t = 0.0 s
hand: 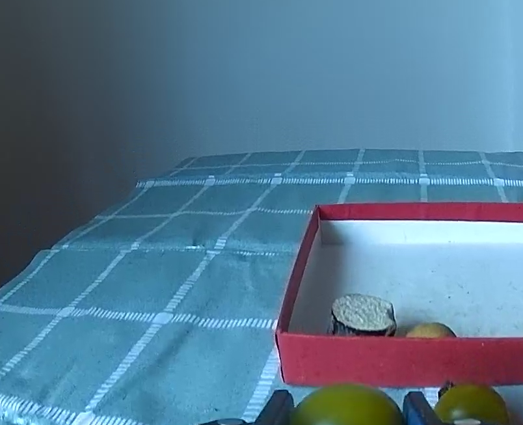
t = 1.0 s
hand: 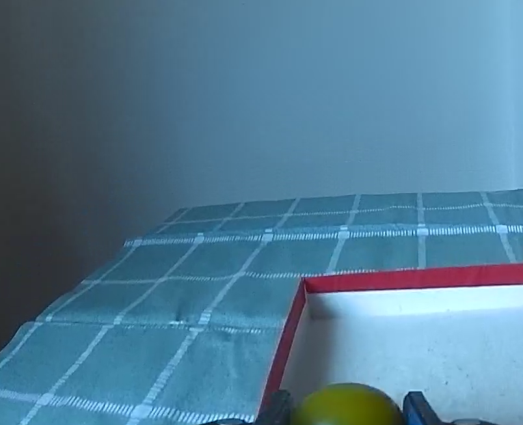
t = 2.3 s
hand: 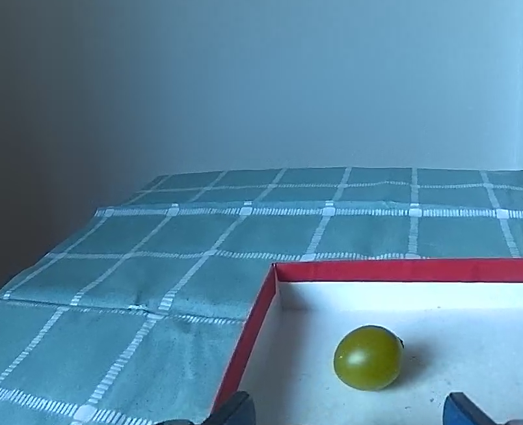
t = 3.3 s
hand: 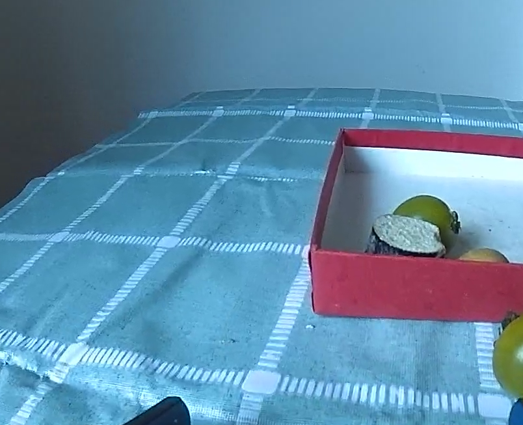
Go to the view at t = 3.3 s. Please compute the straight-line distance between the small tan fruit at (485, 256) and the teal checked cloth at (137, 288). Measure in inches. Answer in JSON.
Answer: {"value_in": 6.8}
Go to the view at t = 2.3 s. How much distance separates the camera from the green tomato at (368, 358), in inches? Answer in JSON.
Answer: {"value_in": 8.9}
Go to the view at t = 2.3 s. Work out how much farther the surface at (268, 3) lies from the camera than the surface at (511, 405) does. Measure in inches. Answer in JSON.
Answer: {"value_in": 22.3}
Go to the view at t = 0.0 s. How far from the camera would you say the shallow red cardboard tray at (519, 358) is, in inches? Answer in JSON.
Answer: {"value_in": 7.9}
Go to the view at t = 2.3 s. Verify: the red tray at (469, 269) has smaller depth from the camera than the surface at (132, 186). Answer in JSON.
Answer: {"value": true}
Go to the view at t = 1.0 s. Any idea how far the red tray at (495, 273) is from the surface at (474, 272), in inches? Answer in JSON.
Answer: {"value_in": 0.7}
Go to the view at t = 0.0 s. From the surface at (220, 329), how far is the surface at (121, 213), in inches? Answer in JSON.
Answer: {"value_in": 11.9}
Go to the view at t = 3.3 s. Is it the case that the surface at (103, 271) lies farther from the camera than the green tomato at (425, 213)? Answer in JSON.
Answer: {"value": true}
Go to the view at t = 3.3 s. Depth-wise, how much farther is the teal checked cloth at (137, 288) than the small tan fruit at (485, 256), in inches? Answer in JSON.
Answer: {"value_in": 2.2}
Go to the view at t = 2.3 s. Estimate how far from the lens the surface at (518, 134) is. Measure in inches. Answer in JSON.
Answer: {"value_in": 32.1}
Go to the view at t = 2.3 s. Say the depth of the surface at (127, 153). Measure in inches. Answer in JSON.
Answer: {"value_in": 33.8}
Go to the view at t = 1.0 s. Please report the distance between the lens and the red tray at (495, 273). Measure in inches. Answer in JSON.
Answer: {"value_in": 13.1}
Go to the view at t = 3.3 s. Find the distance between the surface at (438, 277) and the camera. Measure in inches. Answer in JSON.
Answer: {"value_in": 7.3}
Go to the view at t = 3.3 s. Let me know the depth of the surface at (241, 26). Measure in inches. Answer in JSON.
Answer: {"value_in": 33.1}
